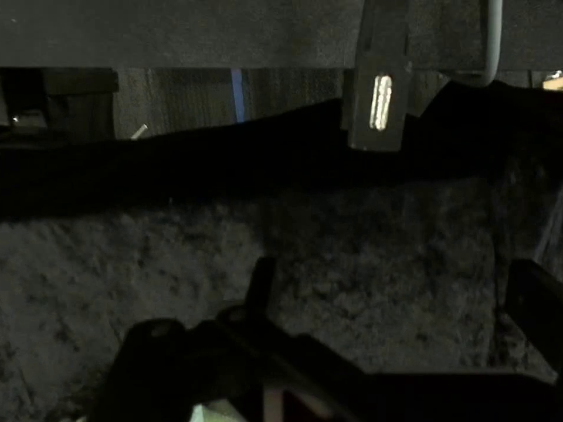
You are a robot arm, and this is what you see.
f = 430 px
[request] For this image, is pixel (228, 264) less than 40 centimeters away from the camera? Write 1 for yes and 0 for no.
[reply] 1
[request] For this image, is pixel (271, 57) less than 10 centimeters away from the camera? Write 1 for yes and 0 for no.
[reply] 0
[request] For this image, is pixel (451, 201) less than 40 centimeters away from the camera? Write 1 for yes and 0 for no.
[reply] 1
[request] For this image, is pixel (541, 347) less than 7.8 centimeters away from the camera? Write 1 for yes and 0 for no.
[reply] 0
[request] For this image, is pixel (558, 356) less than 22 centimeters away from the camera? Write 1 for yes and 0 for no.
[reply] 1
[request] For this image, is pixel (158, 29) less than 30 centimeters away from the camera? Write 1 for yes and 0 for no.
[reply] 1
